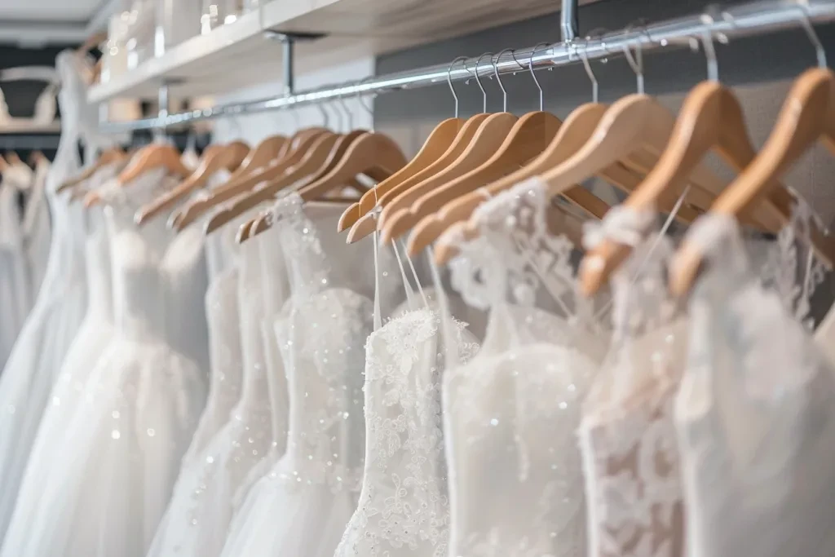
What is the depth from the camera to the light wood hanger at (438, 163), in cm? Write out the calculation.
Edges: (347, 243), (486, 113)
Real size across the line of sight ≈ 19.5 cm
Apparent size = √((486 − 347)² + (243 − 113)²) = 190 px
Focal length ≈ 910 px
Distance = focal length × real size / apparent size = 910 × 19.5 / 190 = 93.4 cm
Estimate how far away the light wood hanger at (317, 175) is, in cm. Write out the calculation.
Edges: (238, 242), (361, 129)
Real size across the line of sight ≈ 22.1 cm
Apparent size = √((361 − 238)² + (242 − 129)²) = 167 px
Distance = focal length × real size / apparent size = 910 × 22.1 / 167 = 120.4 cm
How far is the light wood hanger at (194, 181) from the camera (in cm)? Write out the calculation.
Edges: (135, 216), (249, 147)
Real size across the line of sight ≈ 22.7 cm
Apparent size = √((249 − 135)² + (216 − 147)²) = 133 px
Distance = focal length × real size / apparent size = 910 × 22.7 / 133 = 155.3 cm
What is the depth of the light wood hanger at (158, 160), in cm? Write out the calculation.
Edges: (117, 178), (191, 170)
Real size across the line of sight ≈ 14.6 cm
Apparent size = √((191 − 117)² + (178 − 170)²) = 74 px
Distance = focal length × real size / apparent size = 910 × 14.6 / 74 = 179.5 cm
